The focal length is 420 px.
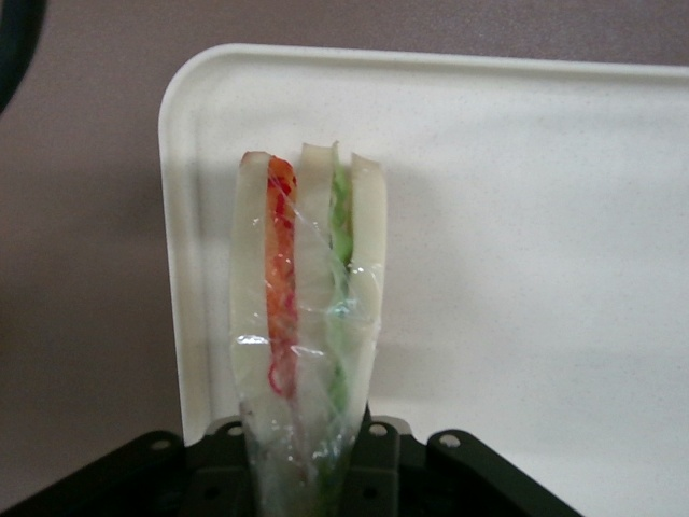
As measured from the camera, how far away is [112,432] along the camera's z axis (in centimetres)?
23.5

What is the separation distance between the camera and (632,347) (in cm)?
18.6

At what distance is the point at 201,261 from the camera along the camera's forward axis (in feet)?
0.63

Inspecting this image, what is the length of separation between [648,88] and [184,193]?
188 mm

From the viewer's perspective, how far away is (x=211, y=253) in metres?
0.19

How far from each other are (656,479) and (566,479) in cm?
4.1

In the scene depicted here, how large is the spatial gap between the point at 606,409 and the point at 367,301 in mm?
150

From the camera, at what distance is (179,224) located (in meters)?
0.18

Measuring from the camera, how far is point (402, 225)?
179 millimetres

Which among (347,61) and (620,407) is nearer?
(347,61)

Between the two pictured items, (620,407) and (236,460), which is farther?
(620,407)

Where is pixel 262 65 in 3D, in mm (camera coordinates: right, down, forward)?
(-34, -79, 165)

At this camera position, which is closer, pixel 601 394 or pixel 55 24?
pixel 55 24

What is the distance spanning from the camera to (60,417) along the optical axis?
0.771ft

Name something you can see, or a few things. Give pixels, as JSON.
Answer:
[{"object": "clear-wrapped triangular sandwich", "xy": [307, 323]}]

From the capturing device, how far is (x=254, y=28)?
0.538 ft

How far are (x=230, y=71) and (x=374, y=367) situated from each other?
14.5cm

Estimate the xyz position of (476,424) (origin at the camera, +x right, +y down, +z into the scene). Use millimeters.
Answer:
(64, 80, 206)
